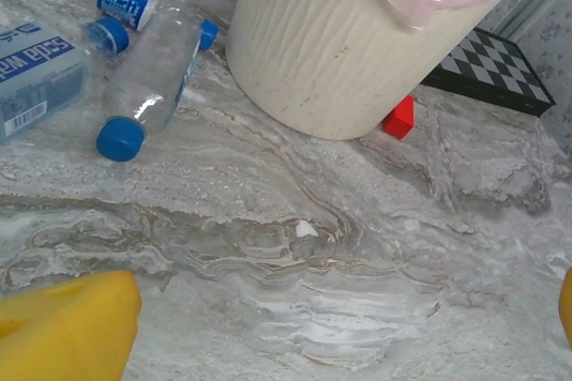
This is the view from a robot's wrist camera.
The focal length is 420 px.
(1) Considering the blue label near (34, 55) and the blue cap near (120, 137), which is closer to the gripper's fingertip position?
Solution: The blue cap.
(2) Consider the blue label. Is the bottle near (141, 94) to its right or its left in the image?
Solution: Right.
